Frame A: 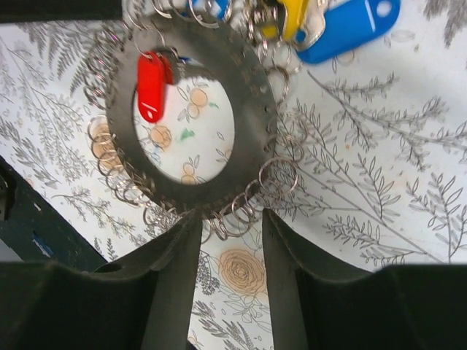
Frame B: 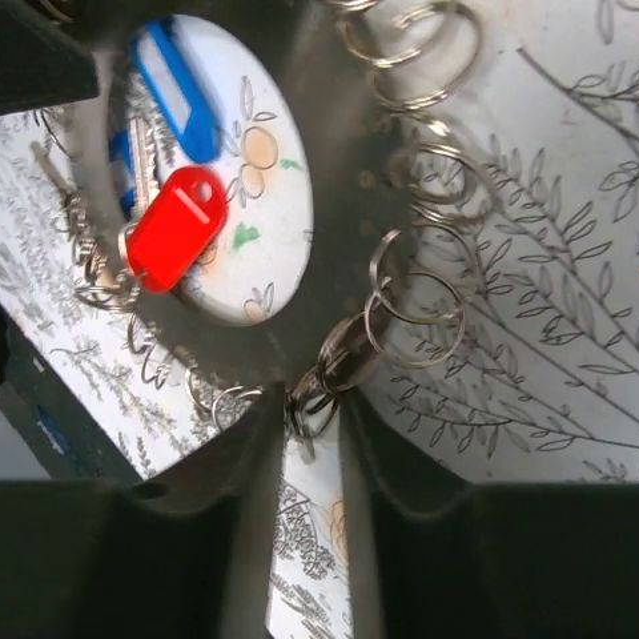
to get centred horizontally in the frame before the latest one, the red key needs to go right.
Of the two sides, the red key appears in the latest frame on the left.
